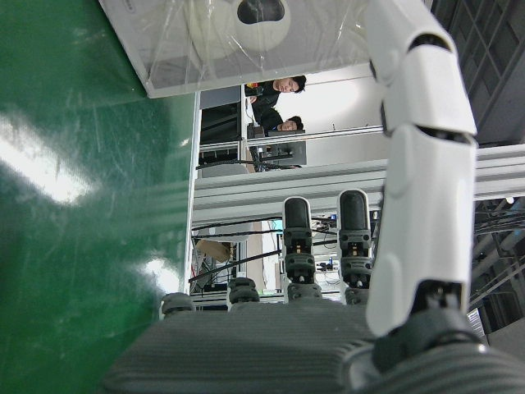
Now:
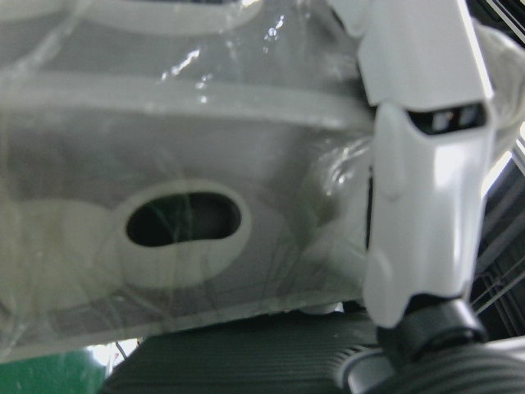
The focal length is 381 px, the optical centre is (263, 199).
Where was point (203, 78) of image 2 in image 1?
out of view
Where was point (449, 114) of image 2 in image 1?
moved
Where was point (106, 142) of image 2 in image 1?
out of view
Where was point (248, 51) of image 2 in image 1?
out of view
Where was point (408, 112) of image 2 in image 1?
moved
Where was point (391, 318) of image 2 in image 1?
moved
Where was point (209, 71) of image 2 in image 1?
out of view
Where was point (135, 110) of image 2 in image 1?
out of view
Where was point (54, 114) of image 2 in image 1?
out of view
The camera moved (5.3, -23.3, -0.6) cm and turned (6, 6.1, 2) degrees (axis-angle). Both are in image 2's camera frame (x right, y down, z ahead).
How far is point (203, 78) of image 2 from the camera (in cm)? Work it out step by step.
Match in image 1: out of view, so can't triangulate
Depth ≈ 11.7 cm
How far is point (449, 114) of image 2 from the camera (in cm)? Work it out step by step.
Match in image 1: it moved, so can't triangulate
Depth ≈ 9.0 cm
